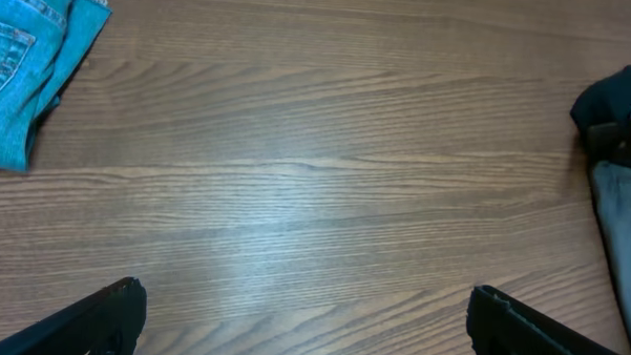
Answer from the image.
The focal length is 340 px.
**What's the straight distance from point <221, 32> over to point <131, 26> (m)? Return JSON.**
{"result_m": 0.100}

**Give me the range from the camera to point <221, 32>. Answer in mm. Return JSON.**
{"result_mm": 412}

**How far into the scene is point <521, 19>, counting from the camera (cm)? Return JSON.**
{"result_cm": 57.1}

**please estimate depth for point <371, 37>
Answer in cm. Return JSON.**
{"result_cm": 47.3}

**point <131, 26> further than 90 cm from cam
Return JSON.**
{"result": false}

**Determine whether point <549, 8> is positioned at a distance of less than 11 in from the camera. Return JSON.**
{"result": false}

